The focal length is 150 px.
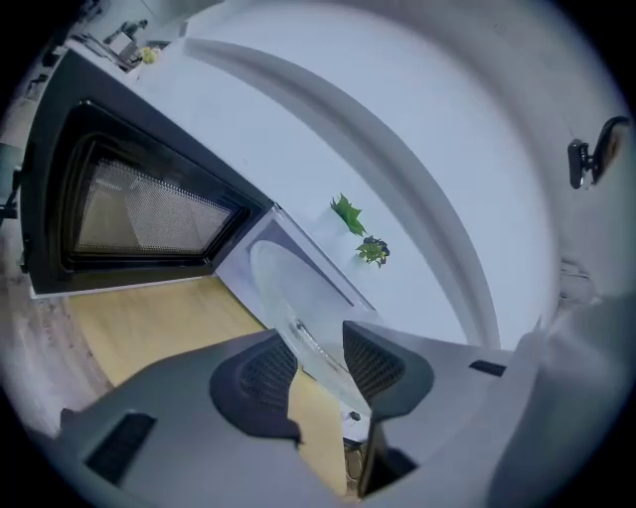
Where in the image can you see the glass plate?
(282, 287)

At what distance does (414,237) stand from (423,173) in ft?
0.959

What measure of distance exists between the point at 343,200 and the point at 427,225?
0.485 meters

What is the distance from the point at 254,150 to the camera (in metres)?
0.597

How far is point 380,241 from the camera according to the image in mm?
451

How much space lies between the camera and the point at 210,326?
0.244m

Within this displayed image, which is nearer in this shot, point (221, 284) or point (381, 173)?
point (221, 284)

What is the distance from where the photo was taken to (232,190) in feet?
0.635

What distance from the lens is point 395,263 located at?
64.9 cm

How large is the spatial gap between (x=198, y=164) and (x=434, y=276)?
927mm

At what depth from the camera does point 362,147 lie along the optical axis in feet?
1.942

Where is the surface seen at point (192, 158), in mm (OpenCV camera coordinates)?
(-129, -99, 111)

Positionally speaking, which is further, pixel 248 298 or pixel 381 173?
pixel 381 173

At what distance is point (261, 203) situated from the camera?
0.269m

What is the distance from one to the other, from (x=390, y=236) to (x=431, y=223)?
0.797 ft

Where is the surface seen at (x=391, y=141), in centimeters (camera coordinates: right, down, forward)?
(29.1, -45.2, 48.2)

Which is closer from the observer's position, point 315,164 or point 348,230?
point 348,230

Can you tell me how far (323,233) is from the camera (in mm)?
452
